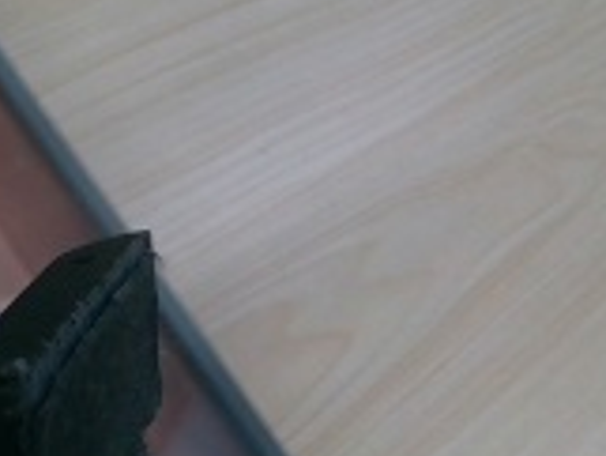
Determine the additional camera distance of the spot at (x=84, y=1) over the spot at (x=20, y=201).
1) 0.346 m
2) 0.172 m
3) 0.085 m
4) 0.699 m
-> 3)
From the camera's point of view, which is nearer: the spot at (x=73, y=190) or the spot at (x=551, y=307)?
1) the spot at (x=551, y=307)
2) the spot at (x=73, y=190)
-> 2)
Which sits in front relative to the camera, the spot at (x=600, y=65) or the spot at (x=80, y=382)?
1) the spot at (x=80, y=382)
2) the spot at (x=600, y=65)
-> 1)
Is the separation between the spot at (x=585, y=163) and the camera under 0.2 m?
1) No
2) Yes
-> 1)
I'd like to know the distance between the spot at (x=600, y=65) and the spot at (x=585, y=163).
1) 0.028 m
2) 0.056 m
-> 2)
